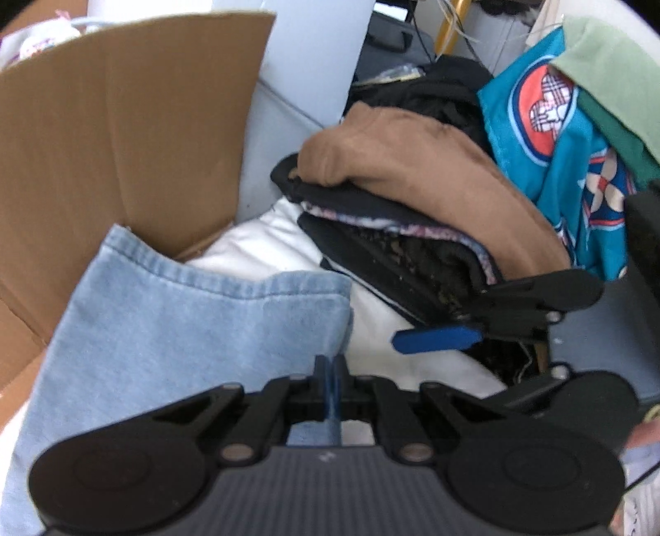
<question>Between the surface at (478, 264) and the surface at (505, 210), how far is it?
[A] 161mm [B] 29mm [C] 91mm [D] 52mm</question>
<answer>[D]</answer>
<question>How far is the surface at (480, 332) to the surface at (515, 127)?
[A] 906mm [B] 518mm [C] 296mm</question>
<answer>[C]</answer>
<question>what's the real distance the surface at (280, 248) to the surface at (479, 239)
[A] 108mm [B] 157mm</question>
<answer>[B]</answer>
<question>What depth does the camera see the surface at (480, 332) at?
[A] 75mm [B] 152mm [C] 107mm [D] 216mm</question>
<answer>[B]</answer>
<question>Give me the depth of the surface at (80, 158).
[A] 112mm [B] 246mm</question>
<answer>[A]</answer>
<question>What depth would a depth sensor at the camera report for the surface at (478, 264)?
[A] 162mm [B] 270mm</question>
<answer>[A]</answer>
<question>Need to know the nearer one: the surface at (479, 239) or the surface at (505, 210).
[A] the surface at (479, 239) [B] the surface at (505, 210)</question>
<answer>[A]</answer>
